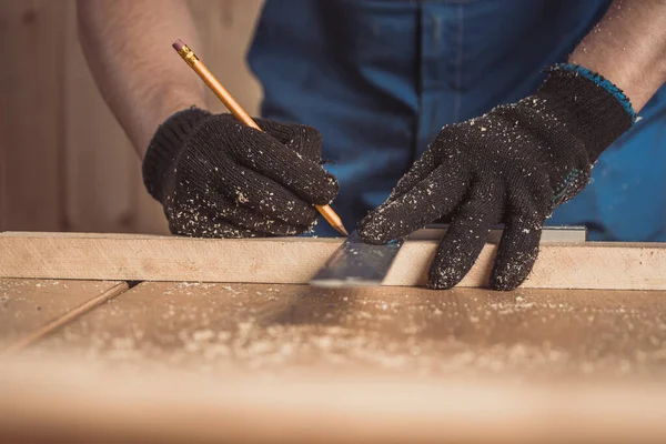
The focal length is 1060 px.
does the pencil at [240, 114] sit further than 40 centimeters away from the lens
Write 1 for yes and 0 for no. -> 1
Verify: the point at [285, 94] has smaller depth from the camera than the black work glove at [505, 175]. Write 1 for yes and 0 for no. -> 0
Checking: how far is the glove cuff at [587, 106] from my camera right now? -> ~70.7 centimeters
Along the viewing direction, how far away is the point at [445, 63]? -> ~83.5 centimeters
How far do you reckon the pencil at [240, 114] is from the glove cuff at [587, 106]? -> ~23.4 centimeters
